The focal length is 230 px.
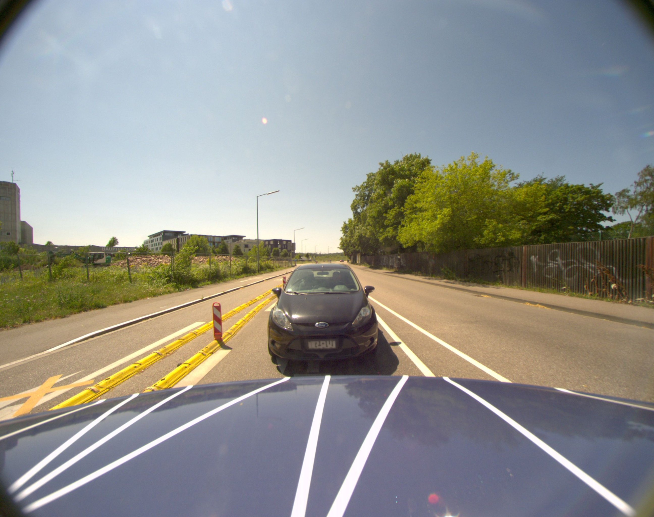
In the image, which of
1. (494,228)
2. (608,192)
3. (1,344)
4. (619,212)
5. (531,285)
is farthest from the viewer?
(619,212)

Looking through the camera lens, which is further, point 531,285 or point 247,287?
point 247,287

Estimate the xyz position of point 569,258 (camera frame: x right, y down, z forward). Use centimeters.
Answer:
(945, -12, 900)

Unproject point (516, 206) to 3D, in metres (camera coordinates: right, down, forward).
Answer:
(11.56, -3.31, 14.09)

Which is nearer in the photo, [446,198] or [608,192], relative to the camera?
[446,198]

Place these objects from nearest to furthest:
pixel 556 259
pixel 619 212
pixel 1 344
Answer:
pixel 1 344
pixel 556 259
pixel 619 212

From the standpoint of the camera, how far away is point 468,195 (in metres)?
15.0

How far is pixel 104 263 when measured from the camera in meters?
37.9

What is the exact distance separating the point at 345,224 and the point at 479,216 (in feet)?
162

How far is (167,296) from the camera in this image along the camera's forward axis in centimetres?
1048

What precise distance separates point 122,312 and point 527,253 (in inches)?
647

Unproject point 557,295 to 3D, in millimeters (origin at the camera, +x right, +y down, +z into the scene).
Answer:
(9090, 1372, 9096)

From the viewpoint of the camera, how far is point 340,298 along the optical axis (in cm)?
414

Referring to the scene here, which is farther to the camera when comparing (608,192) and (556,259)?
(608,192)

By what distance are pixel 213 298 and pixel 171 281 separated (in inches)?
131

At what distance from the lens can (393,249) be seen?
96.8ft

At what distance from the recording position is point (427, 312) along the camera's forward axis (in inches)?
287

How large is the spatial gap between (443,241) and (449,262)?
275 cm

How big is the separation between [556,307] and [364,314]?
8.11 meters

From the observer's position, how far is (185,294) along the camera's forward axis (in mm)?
11160

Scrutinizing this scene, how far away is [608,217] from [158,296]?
70.4 metres

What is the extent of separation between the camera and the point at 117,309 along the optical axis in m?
7.91

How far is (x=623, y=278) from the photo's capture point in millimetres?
7458
